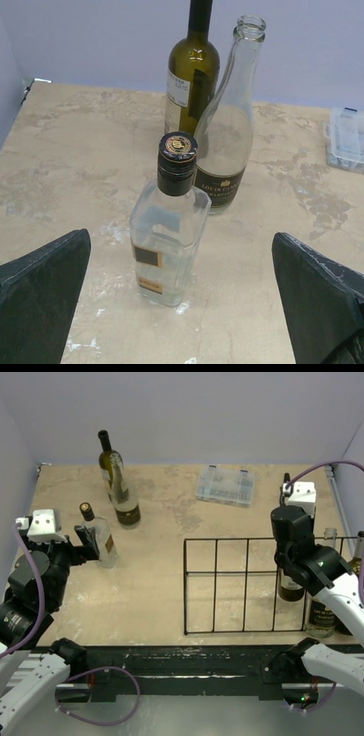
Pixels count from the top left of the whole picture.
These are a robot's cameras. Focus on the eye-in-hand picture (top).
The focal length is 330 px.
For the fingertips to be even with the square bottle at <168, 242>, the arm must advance 7.8 cm.
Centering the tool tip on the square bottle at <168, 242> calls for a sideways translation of 1.8 cm to the left.
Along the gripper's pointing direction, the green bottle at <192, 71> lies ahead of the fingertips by 33.4 cm.
